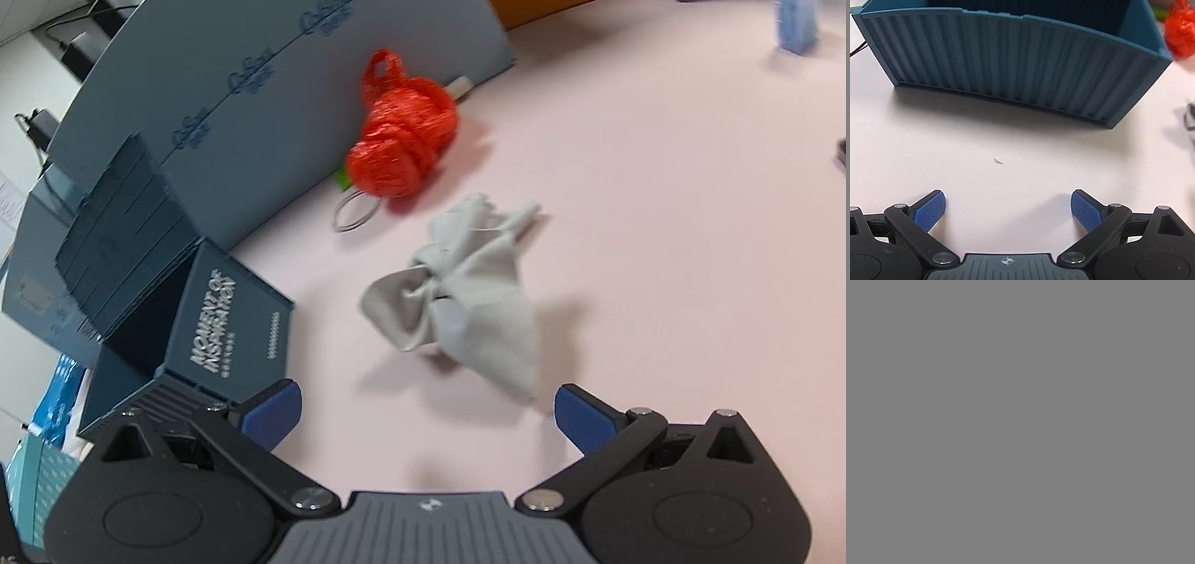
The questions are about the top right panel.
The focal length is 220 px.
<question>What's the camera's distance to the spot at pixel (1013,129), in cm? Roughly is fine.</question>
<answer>18</answer>
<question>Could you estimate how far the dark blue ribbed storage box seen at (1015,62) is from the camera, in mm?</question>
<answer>139</answer>
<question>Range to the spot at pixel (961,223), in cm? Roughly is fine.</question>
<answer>15</answer>
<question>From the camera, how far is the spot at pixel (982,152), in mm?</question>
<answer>172</answer>
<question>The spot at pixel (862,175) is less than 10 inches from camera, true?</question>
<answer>Yep</answer>
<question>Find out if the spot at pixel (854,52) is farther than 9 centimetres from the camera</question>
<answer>Yep</answer>
